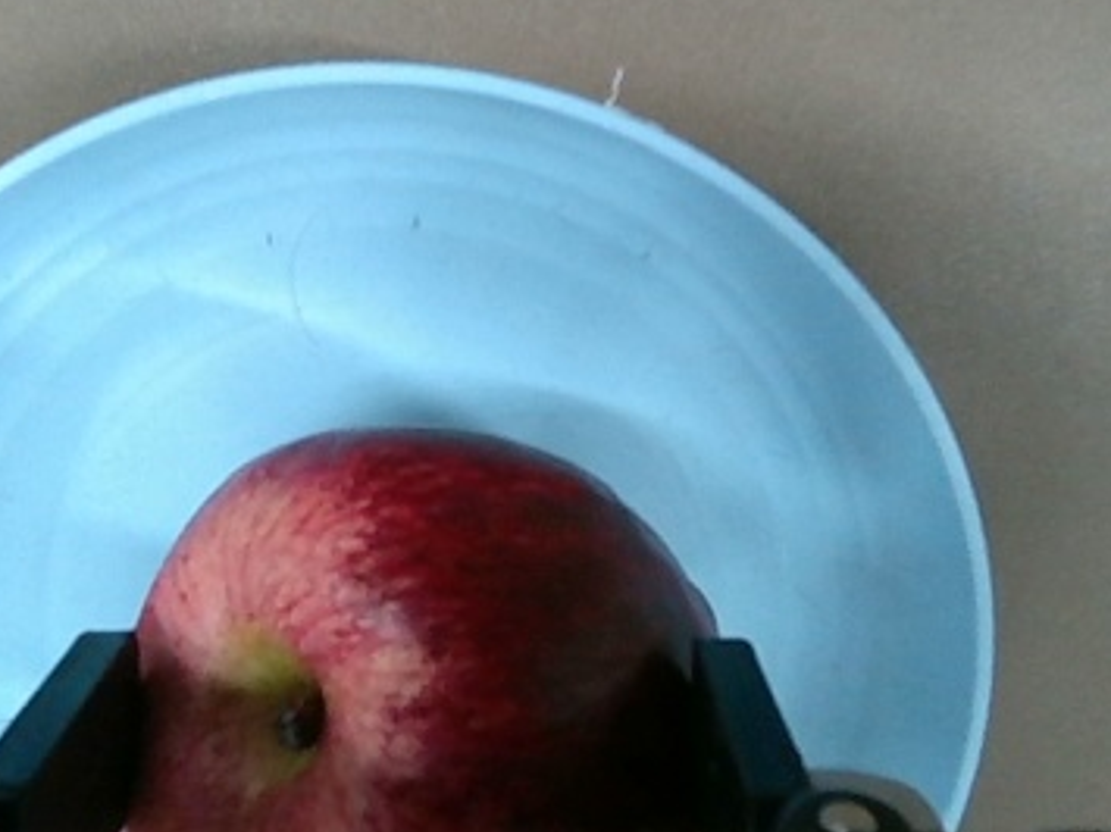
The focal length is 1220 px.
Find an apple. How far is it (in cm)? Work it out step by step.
Location: (420, 789)
Edge pixels: (149, 707), (680, 736)
Size in the image = √((680 − 149)² + (736 − 707)²) = 532 px
Real size ≈ 6.5 cm
Depth = focal length × real size / size in the image = 1220 × 6.5 / 532 = 14.9 cm
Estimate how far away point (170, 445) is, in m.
0.202
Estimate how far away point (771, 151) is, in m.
0.205
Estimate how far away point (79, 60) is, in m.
0.196
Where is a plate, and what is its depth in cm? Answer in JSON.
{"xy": [261, 258], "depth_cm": 19.5}
